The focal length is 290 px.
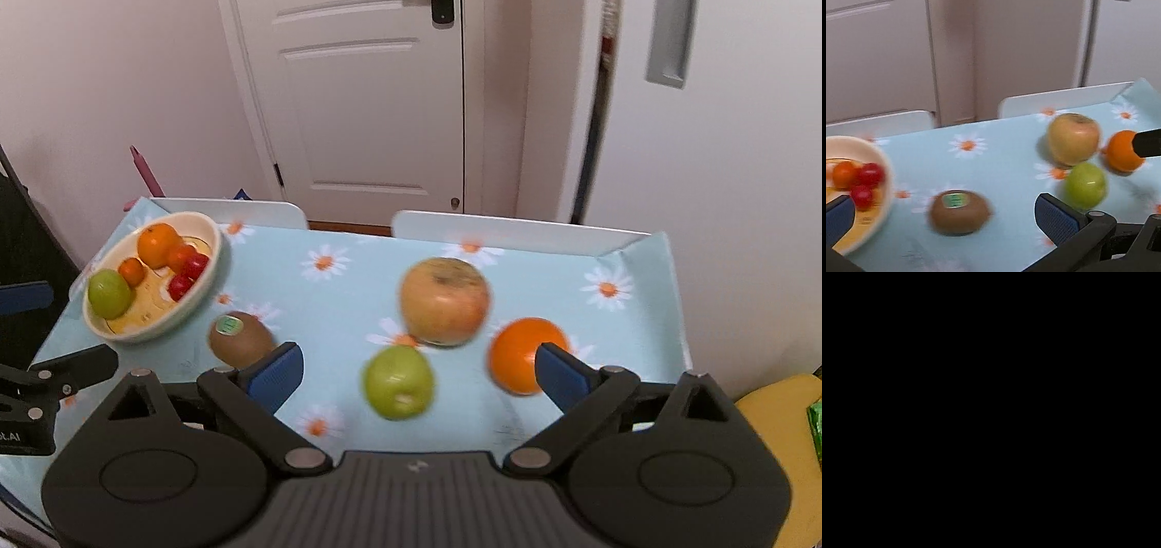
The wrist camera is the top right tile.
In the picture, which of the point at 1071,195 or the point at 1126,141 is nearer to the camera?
the point at 1071,195

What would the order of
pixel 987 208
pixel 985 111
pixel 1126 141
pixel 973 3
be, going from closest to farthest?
1. pixel 987 208
2. pixel 1126 141
3. pixel 973 3
4. pixel 985 111

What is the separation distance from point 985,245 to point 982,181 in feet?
0.30

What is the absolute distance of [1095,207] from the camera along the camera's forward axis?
1.078ft

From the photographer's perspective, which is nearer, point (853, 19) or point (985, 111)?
point (853, 19)

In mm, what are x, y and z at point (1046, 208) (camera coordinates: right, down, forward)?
(25, 33, 129)

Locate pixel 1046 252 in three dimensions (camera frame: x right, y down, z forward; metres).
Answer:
(0.059, 0.121, 0.283)

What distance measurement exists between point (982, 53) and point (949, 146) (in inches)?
33.54

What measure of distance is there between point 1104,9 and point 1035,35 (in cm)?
22.7

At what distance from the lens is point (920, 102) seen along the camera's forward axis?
4.567 feet

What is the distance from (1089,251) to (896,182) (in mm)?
311

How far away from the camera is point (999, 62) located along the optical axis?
0.99 m

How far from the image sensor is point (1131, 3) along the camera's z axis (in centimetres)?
47.5

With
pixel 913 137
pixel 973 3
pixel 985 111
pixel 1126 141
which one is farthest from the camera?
pixel 985 111

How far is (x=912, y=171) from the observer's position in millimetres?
364

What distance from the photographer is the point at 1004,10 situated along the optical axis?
823mm

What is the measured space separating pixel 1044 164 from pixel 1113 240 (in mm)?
294

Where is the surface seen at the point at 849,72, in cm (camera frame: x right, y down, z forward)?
(-64.5, -29.3, 116.2)

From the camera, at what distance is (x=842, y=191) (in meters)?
0.32

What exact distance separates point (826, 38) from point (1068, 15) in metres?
1.01

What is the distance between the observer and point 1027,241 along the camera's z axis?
0.966ft

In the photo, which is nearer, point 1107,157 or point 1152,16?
point 1107,157

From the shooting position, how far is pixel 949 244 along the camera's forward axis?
0.29 m
